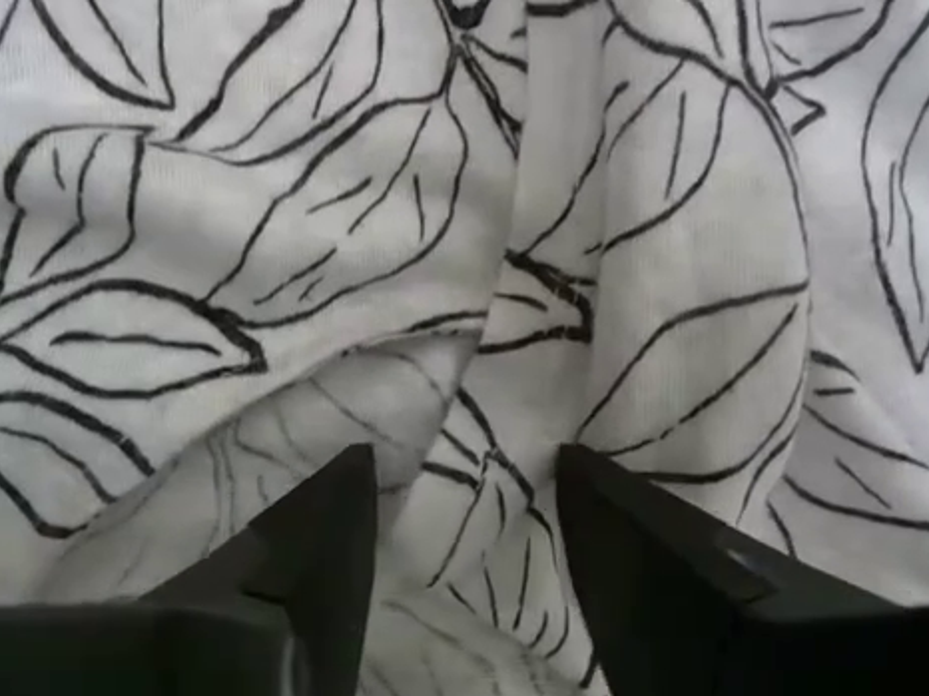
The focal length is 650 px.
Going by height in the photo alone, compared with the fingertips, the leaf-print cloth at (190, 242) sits higher.
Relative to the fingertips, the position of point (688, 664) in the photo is lower.
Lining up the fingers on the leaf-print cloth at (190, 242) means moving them 1.8 in to the left and 1.5 in up.
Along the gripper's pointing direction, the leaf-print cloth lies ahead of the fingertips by 0.4 in.
